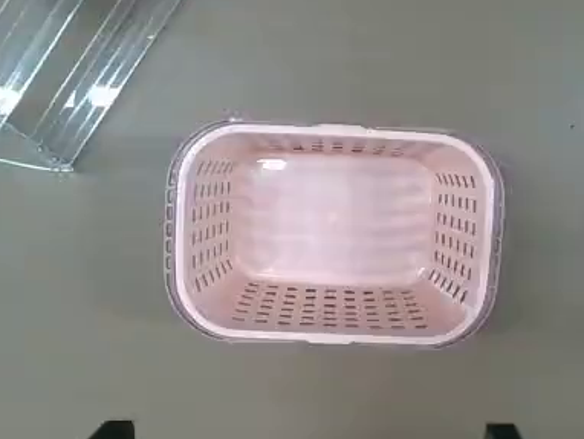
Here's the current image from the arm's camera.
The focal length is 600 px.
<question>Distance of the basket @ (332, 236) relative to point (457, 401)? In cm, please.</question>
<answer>Approximately 25.9 centimetres.</answer>
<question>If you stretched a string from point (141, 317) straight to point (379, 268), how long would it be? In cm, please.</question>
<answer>Approximately 29.3 centimetres.</answer>
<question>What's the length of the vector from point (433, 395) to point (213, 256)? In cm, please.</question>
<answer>Approximately 32.3 centimetres.</answer>
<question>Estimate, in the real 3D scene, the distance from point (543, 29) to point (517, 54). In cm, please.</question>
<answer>Approximately 4.1 centimetres.</answer>
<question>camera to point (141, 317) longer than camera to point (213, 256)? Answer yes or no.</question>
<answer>Yes.</answer>
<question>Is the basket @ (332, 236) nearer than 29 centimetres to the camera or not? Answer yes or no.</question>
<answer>No.</answer>
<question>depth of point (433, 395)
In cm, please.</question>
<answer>Approximately 71.5 centimetres.</answer>
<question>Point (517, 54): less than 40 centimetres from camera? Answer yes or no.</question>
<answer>No.</answer>
